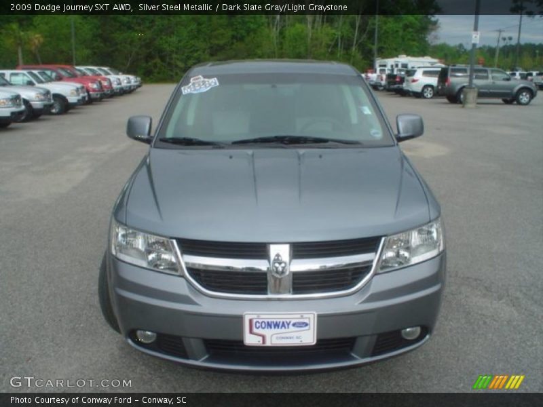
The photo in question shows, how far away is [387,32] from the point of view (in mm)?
72000

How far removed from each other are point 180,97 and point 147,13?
213 feet

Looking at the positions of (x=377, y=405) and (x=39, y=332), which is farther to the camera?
(x=39, y=332)

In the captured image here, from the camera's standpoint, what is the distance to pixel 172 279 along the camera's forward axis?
277 centimetres

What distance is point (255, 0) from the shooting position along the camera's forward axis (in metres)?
67.4

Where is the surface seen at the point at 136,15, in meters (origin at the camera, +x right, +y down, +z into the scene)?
(-15.23, -21.11, 65.50)

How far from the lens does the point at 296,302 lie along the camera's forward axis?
2688 mm

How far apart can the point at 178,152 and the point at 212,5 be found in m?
61.9

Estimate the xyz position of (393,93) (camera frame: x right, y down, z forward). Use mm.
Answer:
(8619, -7803, 41188)

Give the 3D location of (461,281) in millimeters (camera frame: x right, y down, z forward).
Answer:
(1507, 623, 4625)

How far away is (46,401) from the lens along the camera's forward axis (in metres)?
2.99

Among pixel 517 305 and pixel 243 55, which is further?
pixel 243 55

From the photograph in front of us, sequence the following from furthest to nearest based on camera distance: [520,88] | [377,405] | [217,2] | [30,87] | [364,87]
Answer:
[217,2], [520,88], [30,87], [364,87], [377,405]

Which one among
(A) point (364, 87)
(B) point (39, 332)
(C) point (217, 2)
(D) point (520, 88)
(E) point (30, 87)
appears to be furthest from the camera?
(C) point (217, 2)

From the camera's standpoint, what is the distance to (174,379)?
10.4 feet

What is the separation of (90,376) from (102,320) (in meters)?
0.73

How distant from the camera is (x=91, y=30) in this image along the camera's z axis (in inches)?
2467

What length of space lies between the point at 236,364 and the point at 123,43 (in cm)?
6678

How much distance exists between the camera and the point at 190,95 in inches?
174

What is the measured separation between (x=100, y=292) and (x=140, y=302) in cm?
58

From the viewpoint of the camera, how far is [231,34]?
232 feet

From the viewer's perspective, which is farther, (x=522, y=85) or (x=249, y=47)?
(x=249, y=47)

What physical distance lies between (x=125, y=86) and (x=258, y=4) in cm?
3318
